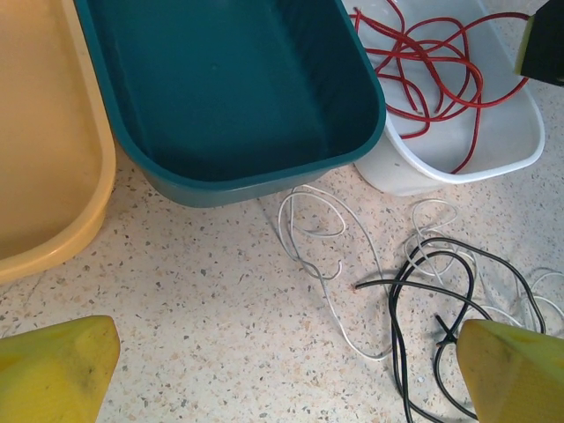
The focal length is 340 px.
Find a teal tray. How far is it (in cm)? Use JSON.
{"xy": [228, 89], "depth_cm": 26.1}
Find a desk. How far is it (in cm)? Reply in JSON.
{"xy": [175, 291], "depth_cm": 20.9}
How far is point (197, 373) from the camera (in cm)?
19.9
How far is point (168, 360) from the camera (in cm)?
19.6
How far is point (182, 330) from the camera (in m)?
0.203
